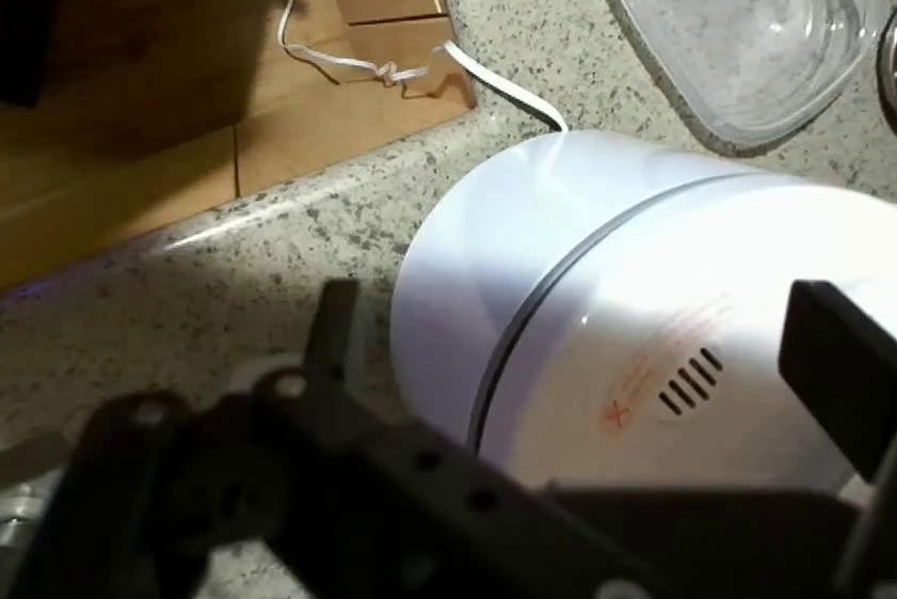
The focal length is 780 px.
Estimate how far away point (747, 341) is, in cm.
30.8
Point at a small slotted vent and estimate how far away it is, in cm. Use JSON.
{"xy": [690, 388], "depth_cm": 30.7}
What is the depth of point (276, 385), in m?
0.114
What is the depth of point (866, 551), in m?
0.075
